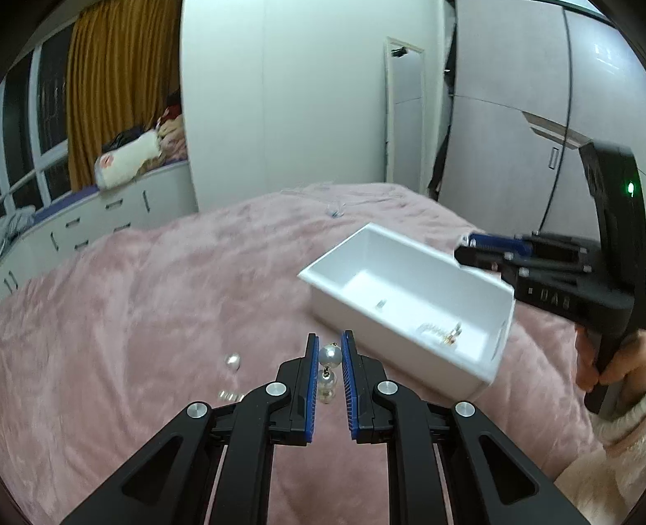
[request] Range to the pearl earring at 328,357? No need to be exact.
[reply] 12cm
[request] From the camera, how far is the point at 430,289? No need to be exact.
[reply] 42cm
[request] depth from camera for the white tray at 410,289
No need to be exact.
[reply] 45cm
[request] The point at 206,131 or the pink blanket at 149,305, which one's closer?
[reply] the pink blanket at 149,305
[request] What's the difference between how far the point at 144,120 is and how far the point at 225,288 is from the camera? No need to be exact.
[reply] 79cm
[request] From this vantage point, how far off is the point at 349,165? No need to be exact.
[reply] 152cm
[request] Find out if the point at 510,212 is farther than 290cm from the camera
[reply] no
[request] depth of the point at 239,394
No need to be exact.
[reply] 28cm
